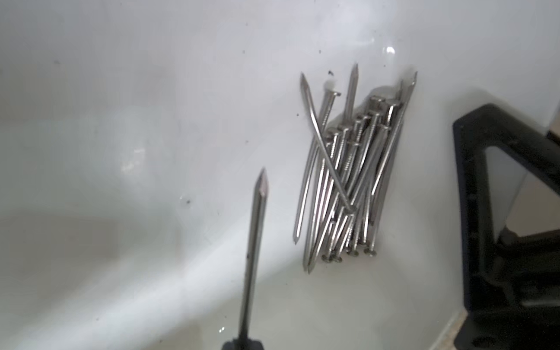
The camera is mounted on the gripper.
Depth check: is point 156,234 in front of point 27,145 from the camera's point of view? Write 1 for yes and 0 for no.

0

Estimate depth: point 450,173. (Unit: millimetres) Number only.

145

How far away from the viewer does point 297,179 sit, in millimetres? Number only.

149

